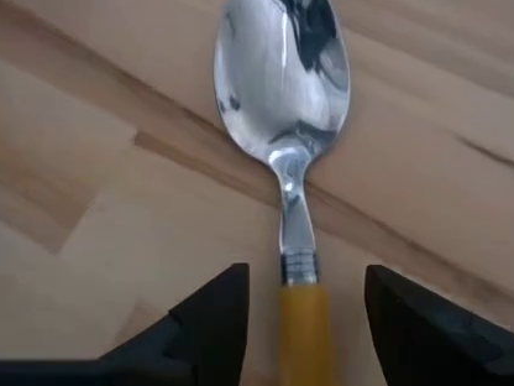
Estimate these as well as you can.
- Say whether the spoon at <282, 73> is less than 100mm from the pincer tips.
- Yes
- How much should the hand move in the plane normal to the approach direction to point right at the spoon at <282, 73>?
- Left 8mm / up 54mm
